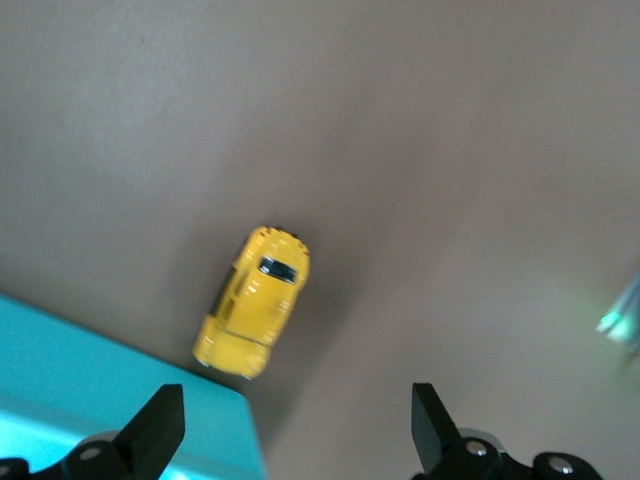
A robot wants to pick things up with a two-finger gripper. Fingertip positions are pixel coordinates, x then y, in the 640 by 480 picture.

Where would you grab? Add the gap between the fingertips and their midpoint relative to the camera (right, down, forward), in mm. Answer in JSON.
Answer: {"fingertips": [[210, 281], [294, 312]], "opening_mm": 61, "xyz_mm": [-46, 36, 260]}

